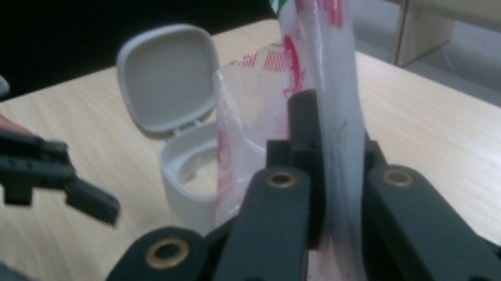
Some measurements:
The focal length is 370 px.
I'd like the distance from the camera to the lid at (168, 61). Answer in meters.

around 0.259 m

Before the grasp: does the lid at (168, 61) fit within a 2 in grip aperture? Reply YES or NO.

NO

